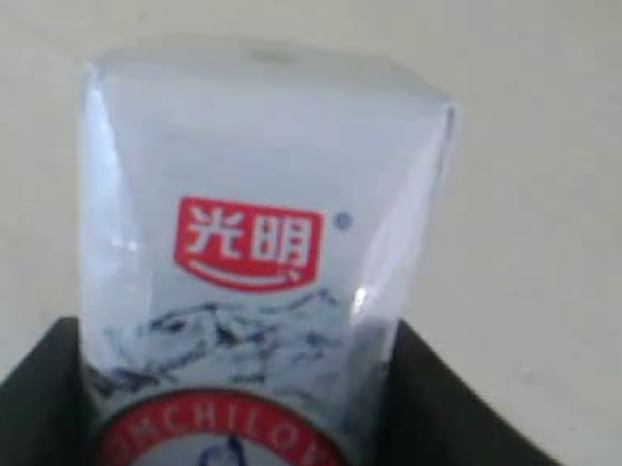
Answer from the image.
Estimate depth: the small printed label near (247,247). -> 0.088 m
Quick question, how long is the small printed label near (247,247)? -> 0.016 m
